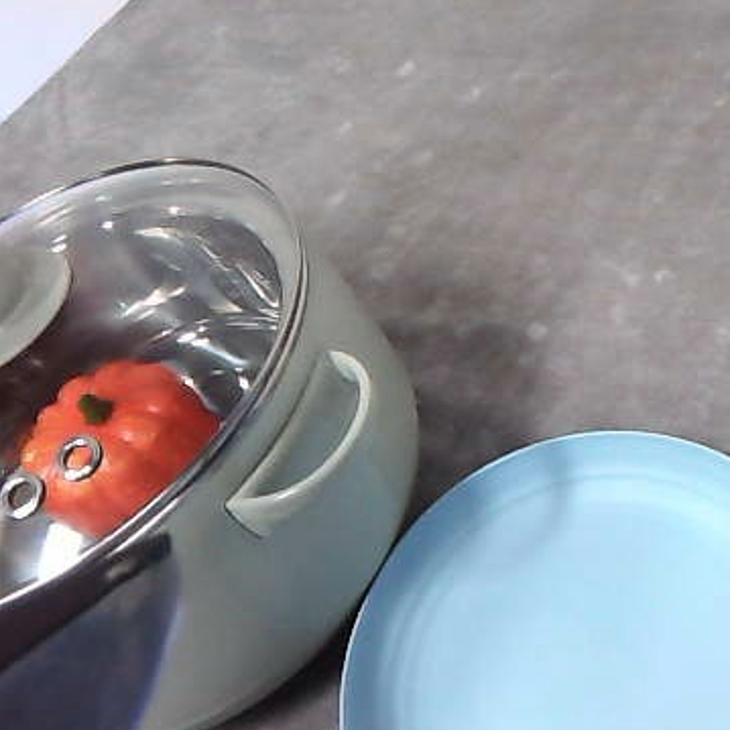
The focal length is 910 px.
| lateral correction for the pumpkin at column 110, row 440 | left |
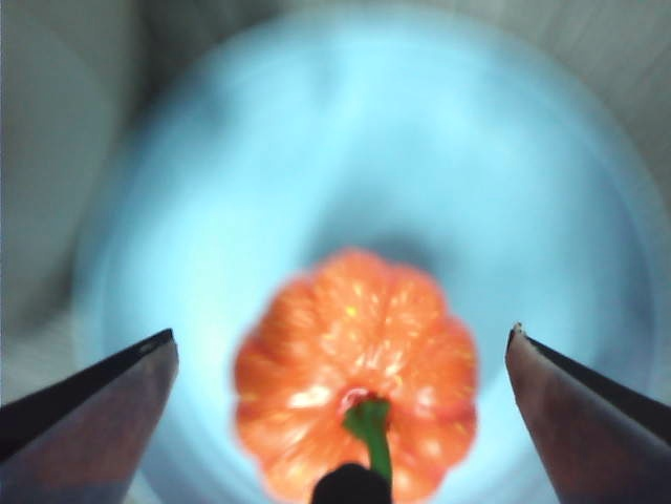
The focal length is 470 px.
| lateral correction for the plate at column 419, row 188 | right |
